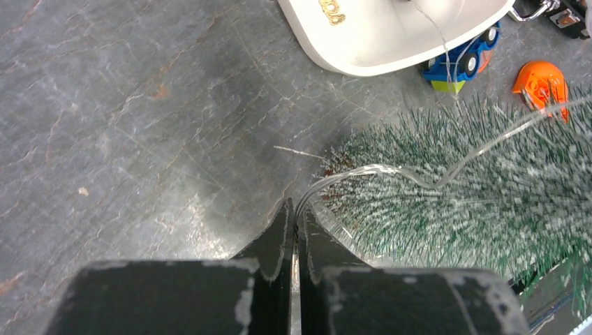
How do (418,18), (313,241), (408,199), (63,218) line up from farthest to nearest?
(418,18) > (63,218) > (408,199) > (313,241)

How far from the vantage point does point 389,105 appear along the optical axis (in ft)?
1.27

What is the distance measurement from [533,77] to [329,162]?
0.33 meters

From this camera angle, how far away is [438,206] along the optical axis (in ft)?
0.62

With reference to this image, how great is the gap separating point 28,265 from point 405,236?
1.159 feet

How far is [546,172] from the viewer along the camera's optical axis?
0.14 metres

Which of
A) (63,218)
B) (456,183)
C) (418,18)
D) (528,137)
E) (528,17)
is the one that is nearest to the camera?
(528,137)

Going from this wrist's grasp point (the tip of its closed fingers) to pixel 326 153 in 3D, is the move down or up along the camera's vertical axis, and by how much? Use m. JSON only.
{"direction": "up", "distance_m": 0.037}

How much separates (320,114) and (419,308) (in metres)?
0.34

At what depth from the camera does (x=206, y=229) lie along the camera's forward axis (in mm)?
335

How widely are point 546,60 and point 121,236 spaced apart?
62.6 centimetres

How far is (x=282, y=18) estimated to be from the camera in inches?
13.68

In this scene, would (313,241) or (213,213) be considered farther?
(213,213)

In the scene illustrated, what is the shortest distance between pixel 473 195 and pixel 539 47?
43.4 centimetres

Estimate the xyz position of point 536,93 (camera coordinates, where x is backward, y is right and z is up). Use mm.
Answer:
(-430, 338, 109)

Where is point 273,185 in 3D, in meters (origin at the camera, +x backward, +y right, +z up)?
(-0.353, -0.032, -0.019)

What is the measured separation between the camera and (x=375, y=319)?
0.03 m

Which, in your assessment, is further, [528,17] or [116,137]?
[528,17]

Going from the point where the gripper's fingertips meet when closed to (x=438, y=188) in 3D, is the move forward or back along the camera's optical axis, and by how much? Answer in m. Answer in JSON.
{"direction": "forward", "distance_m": 0.036}

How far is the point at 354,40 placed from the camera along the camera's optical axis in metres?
0.37

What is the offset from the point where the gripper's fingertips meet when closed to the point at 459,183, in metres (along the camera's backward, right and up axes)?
(-0.024, 0.093, 0.010)

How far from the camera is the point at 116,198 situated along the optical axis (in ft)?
1.02

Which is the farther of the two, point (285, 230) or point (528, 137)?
point (528, 137)

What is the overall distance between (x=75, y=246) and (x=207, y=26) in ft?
0.87

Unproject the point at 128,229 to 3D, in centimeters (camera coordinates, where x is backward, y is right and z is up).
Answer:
(-31.5, -18.1, -6.3)

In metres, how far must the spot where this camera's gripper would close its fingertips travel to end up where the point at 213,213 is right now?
0.21

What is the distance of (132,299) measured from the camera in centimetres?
3.1
